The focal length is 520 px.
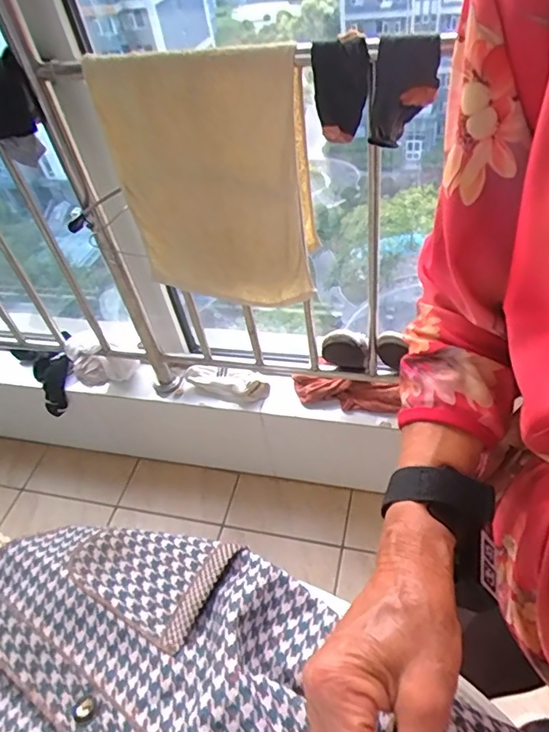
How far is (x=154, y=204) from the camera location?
0.827 meters

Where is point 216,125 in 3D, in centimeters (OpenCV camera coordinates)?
(-8.3, -34.3, 74.0)

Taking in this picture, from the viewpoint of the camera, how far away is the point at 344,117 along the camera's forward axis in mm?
679

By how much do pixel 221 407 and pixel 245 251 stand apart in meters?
0.473

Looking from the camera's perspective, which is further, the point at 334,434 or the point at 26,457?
the point at 26,457

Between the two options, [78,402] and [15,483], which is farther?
[15,483]

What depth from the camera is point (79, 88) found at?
818mm

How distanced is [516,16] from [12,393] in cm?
138.8

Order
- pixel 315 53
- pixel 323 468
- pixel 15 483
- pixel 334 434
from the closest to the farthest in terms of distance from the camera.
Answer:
pixel 315 53 → pixel 334 434 → pixel 323 468 → pixel 15 483

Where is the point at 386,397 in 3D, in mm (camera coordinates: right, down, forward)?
(244, 70, 1133)

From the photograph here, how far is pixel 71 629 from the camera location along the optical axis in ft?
1.371

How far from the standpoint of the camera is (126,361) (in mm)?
1211

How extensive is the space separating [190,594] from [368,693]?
0.735 feet

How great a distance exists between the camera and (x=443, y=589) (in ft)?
0.862

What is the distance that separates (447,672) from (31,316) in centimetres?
145.9

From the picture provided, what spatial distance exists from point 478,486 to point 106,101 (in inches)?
28.99

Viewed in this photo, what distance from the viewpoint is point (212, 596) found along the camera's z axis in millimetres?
418

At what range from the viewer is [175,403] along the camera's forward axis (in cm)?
123.0

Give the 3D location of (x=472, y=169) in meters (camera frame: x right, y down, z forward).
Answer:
(0.098, -0.097, 0.256)

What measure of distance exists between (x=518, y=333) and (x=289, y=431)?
94.2 cm

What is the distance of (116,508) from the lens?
53.84 inches

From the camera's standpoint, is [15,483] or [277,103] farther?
[15,483]

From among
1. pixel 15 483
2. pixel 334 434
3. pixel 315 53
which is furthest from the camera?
pixel 15 483
